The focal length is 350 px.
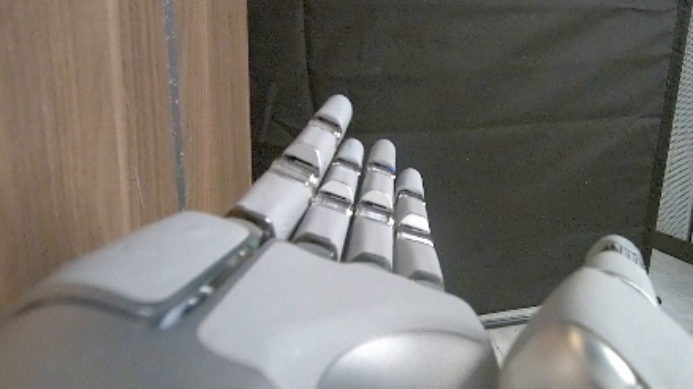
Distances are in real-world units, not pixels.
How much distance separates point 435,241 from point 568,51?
0.432 m

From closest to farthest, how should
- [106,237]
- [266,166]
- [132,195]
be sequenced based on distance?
[106,237]
[132,195]
[266,166]

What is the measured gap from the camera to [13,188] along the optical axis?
20.3cm

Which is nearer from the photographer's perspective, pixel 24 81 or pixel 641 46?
pixel 24 81

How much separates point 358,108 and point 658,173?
26.76 inches

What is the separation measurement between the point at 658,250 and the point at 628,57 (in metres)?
1.126

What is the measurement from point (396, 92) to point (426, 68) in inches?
2.66

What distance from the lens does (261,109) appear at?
24.52 inches

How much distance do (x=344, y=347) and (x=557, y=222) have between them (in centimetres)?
77.3

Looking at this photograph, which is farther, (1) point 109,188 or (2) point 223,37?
(2) point 223,37

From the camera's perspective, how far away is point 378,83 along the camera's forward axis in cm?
61.5

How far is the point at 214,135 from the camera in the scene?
459mm

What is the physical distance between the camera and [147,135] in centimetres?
31.6

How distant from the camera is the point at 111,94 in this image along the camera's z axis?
27.2 centimetres

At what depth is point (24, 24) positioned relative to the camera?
20.6 cm

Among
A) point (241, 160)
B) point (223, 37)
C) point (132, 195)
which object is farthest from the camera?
point (241, 160)

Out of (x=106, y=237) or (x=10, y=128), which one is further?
(x=106, y=237)

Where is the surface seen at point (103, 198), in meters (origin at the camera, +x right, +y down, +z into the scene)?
(-0.153, 0.002, 0.266)

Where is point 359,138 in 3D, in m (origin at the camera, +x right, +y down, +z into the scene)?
(0.029, -0.094, 0.636)

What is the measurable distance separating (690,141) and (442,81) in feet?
4.226

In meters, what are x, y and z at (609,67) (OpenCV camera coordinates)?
(0.529, -0.238, 0.612)

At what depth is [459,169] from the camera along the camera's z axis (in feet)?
2.143

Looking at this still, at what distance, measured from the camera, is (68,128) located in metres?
0.235
